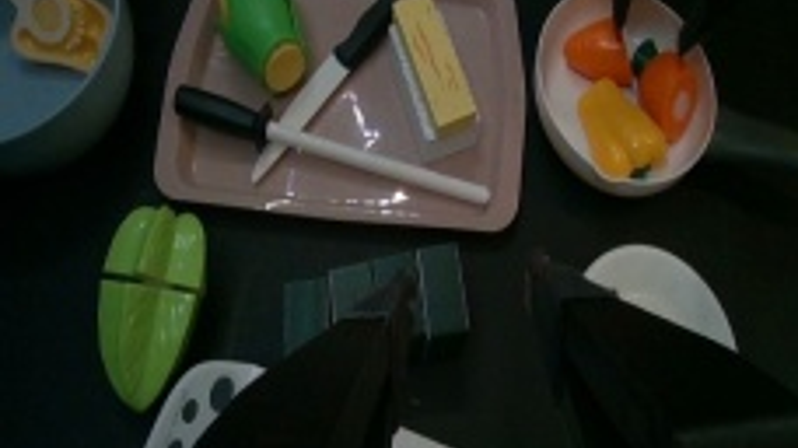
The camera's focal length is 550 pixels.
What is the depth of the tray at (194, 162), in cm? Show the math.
Real span ≈ 21.5 cm
Opposite edges: (168, 71), (523, 111)
Apparent span = √((523 - 168)² + (111 - 71)²) = 357 px
Depth = focal length × real span / apparent span = 550 × 21.5 / 357 = 33.1 cm
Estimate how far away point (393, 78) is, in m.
0.348
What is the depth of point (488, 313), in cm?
30.5
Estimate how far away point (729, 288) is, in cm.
32.1
